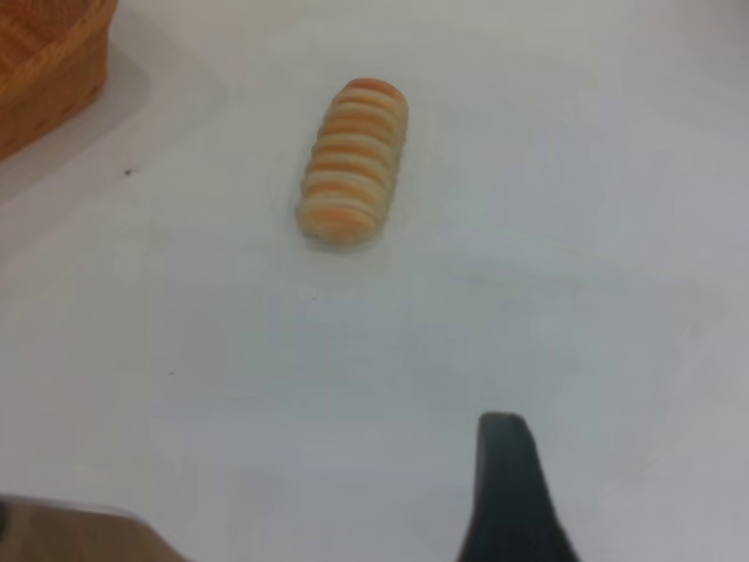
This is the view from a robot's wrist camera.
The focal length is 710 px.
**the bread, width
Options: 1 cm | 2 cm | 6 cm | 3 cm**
6 cm

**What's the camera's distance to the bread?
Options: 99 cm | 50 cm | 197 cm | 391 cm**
50 cm

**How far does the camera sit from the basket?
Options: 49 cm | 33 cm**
49 cm

